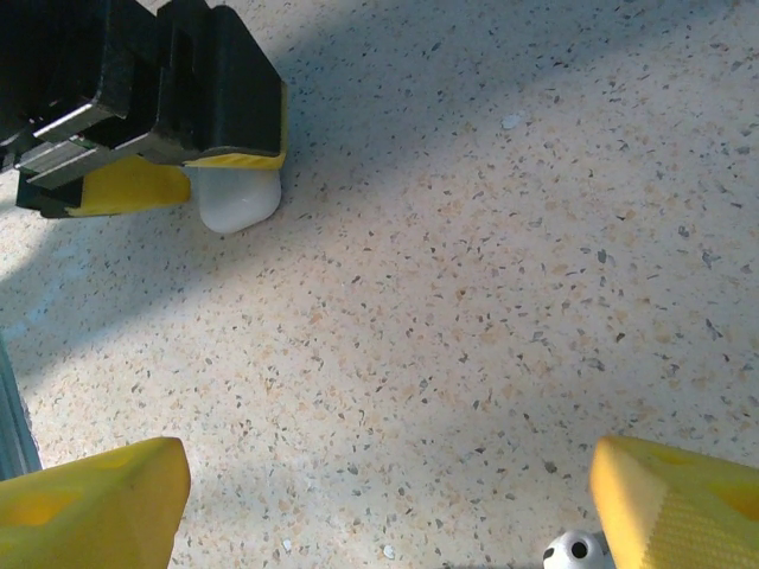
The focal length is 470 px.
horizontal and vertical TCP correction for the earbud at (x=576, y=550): 5.2 centimetres right and 4.8 centimetres down
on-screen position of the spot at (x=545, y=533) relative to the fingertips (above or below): below
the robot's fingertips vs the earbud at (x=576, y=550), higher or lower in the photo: higher
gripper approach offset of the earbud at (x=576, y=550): 1.4 centimetres
